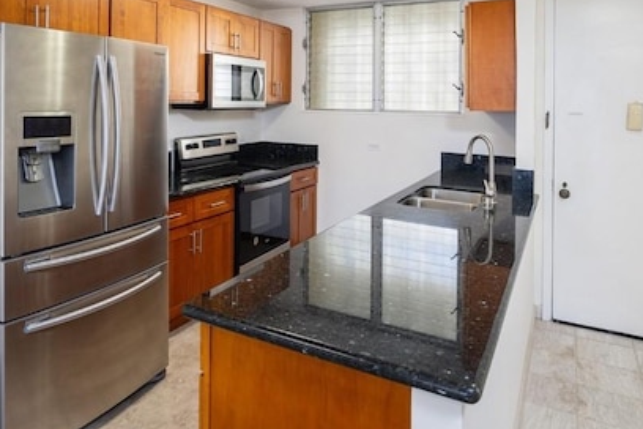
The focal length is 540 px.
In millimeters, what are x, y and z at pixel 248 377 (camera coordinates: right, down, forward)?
(-184, 400, 1350)

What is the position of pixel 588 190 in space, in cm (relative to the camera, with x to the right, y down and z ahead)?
(166, -16, 350)

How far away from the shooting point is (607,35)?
3.31 m

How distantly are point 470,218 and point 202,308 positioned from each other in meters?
1.50

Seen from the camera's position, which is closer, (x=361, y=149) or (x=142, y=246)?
(x=142, y=246)

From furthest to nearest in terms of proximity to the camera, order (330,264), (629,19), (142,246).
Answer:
(629,19)
(142,246)
(330,264)

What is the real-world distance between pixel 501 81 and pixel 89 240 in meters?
2.75

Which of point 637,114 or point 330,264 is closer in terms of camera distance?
point 330,264

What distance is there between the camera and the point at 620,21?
3.27 metres

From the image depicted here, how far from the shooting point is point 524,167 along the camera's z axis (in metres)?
3.36

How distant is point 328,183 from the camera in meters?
4.82

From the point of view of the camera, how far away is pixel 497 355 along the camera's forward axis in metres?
1.56

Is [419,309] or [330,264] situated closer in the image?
[419,309]

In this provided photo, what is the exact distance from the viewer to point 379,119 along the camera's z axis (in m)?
4.55

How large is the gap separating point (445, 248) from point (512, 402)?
30.2 inches

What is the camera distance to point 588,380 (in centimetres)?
299

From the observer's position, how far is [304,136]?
485 centimetres

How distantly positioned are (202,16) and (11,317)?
242 cm

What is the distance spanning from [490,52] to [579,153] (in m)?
0.85

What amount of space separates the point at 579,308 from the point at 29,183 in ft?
10.8

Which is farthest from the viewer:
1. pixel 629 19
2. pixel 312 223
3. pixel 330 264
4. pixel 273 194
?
pixel 312 223

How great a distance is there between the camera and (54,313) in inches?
83.0

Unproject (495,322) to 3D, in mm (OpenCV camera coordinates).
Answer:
(404, 249, 1319)
